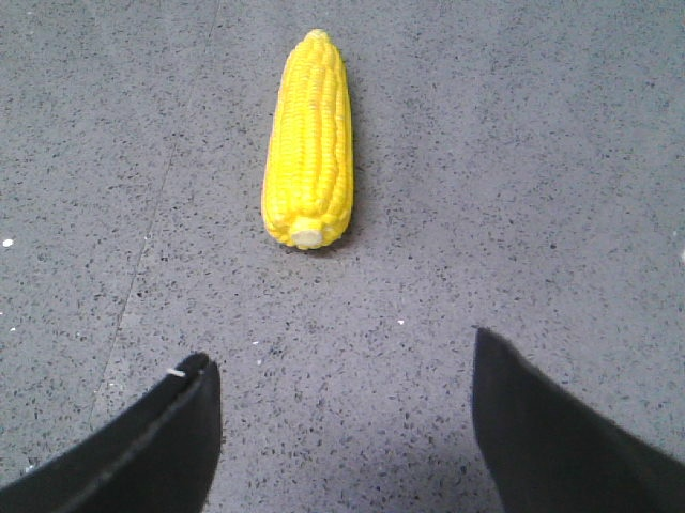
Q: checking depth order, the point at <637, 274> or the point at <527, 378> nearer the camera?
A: The point at <527, 378>
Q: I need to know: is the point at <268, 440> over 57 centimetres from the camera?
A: No
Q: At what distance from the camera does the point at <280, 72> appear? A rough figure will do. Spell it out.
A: Forty centimetres
